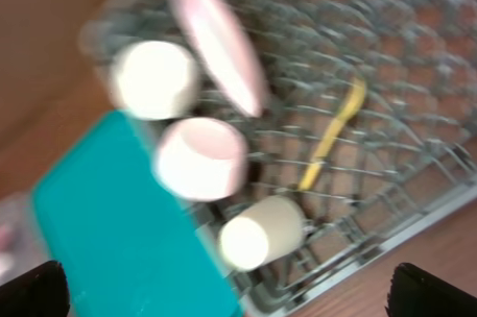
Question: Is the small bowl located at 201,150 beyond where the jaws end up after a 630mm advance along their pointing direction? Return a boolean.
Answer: false

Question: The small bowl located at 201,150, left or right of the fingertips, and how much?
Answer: left by 3.3cm

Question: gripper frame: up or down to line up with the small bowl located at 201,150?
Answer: down

